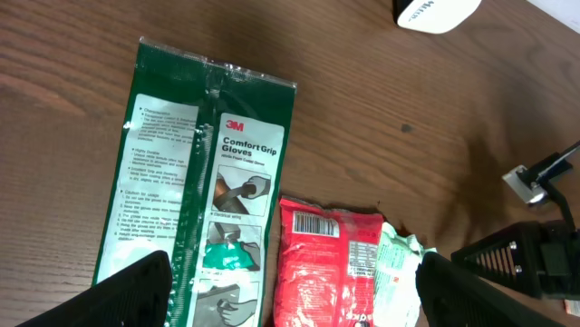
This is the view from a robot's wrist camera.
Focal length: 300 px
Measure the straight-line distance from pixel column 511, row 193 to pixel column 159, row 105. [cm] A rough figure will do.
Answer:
Around 46cm.
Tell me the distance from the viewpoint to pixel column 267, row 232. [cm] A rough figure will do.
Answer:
Around 27cm.
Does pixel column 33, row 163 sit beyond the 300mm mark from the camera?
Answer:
No.
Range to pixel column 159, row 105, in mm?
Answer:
About 241mm from the camera.
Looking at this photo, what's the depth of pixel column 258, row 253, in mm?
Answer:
It's 258mm away.
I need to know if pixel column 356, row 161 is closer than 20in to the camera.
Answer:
Yes.
